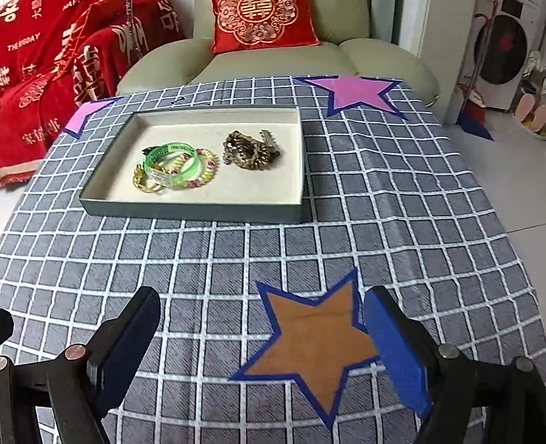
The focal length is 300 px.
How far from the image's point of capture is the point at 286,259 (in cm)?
31.8

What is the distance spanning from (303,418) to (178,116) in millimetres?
469

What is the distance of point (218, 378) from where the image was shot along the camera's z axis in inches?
9.47

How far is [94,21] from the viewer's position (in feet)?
2.580

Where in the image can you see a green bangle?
[172, 161]

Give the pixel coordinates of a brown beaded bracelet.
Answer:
[249, 154]

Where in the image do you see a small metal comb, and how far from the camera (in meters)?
[269,135], 0.440 meters

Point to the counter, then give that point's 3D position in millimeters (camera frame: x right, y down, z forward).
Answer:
(220,264), at (-56, 46, 314)

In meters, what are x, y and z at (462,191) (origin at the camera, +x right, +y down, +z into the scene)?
(0.279, -0.043, 0.375)

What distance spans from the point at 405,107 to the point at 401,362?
55.6 cm

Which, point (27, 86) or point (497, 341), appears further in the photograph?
point (27, 86)

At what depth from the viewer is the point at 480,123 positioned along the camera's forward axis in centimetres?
131.3

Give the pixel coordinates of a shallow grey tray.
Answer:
(191, 213)

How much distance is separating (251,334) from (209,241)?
118 millimetres

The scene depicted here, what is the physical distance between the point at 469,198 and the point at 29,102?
149.8 centimetres

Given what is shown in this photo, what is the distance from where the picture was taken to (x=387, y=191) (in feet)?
1.224

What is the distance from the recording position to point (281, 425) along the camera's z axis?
214 millimetres

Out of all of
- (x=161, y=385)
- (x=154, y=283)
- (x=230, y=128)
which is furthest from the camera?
(x=230, y=128)

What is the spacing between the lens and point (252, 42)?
0.955 metres

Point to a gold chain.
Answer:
(145,181)

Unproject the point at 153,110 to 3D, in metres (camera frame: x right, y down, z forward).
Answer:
(-0.204, -0.191, 0.458)

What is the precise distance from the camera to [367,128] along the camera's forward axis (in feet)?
1.528

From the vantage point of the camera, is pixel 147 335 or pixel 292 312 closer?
pixel 147 335
